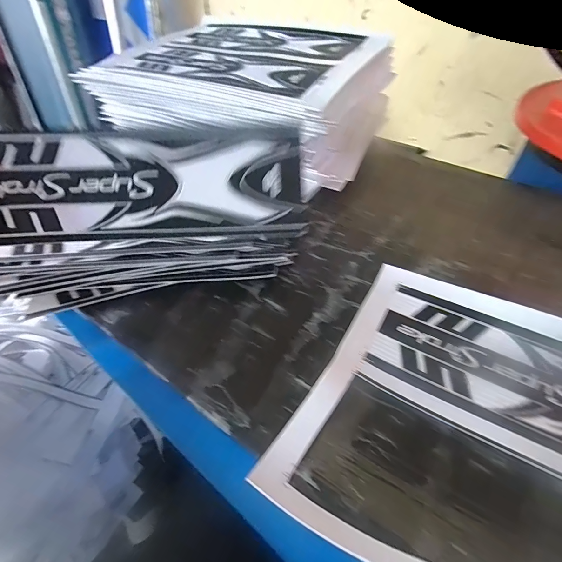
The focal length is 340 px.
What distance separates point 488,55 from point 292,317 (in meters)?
0.82

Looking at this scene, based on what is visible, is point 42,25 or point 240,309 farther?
point 42,25

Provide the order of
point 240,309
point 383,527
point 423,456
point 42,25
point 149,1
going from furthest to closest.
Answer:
1. point 42,25
2. point 149,1
3. point 240,309
4. point 423,456
5. point 383,527

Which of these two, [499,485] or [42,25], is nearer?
[499,485]

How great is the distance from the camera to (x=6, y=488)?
19.07 inches

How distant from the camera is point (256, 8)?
3.153 ft

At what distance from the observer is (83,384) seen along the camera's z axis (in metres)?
0.59

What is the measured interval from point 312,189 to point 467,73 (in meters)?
0.66

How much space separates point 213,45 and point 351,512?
0.56 meters

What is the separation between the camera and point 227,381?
10.67 inches

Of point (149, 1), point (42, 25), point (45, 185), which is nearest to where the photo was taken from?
point (45, 185)

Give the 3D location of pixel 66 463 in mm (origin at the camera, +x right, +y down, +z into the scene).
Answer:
(-332, 282, 522)

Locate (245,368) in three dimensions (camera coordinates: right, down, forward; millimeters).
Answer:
(-29, 72, 279)

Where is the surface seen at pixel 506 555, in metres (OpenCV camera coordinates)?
(0.130, 0.158, 0.195)

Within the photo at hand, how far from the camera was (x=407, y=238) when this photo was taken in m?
0.37

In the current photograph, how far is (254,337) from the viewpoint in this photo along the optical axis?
0.980ft

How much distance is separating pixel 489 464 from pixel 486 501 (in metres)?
0.02

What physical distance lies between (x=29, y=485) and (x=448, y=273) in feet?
2.09

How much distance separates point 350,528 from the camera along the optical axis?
206 millimetres

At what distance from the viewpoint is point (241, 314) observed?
316 mm

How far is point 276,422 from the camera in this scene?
0.25m

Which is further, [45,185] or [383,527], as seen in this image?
[45,185]

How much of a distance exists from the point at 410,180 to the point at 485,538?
14.76 inches
